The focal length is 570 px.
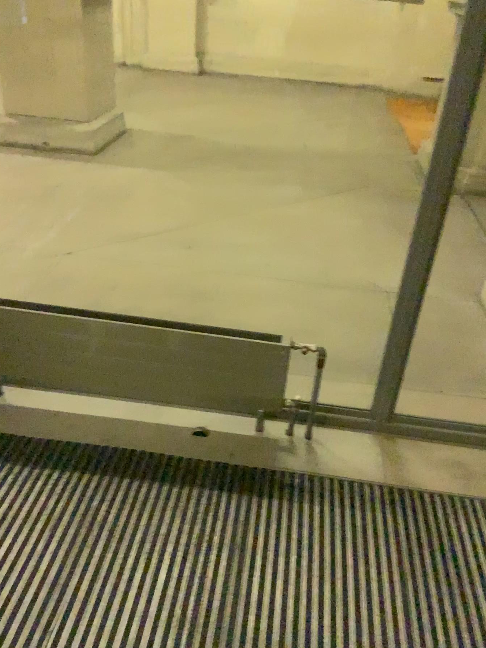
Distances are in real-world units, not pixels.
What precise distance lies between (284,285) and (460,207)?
197 cm

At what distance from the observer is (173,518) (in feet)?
5.68

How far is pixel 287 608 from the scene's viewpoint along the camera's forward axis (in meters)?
1.51

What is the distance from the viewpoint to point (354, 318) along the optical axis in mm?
2849

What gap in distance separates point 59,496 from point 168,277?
1520 millimetres

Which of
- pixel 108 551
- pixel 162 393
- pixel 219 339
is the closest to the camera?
pixel 108 551

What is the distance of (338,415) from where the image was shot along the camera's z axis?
2.11 metres

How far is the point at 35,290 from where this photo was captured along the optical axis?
112 inches

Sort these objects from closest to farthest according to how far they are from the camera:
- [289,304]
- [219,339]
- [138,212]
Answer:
[219,339] < [289,304] < [138,212]

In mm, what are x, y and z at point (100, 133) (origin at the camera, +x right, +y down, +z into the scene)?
(-1196, -1596, 4801)

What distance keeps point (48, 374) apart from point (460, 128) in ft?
5.10

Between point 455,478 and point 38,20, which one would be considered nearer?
point 455,478

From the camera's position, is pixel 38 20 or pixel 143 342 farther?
pixel 38 20

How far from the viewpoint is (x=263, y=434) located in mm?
2060

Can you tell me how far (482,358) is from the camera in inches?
101

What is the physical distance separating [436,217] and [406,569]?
3.34 ft

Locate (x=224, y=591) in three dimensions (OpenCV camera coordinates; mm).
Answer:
(-48, 714, 1542)

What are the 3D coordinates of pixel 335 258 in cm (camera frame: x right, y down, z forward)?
(55, -39, 339)

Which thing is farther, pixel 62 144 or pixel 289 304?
pixel 62 144

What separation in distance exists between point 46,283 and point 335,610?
2.11m

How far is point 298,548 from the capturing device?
1.67 meters

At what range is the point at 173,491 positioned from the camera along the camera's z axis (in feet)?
5.96

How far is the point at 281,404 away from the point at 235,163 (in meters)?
3.18
